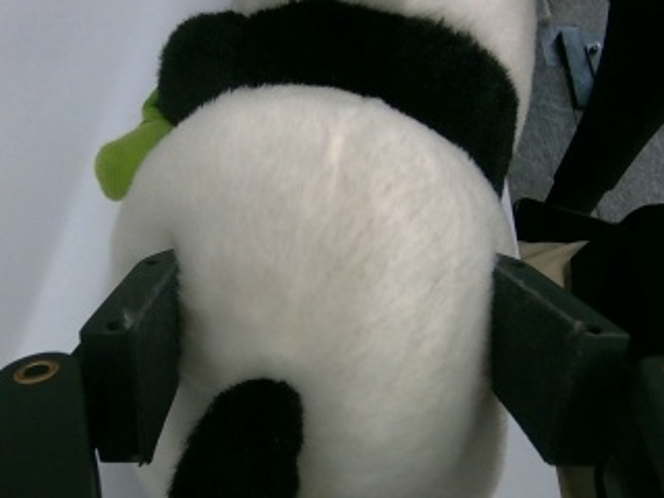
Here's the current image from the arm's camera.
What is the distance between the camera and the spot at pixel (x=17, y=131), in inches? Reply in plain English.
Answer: The spot at pixel (x=17, y=131) is at a depth of 9.5in.
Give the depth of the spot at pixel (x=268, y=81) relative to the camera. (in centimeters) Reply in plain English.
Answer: Seen from the camera, the spot at pixel (x=268, y=81) lies at a depth of 10.9cm.
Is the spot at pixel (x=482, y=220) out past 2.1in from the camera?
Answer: yes
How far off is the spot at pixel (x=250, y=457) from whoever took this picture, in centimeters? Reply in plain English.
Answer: The spot at pixel (x=250, y=457) is at a depth of 6.3cm.
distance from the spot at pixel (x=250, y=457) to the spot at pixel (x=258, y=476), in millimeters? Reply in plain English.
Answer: Going straight from the spot at pixel (x=250, y=457) to the spot at pixel (x=258, y=476) covers 3mm.
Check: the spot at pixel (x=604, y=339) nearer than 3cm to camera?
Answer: no
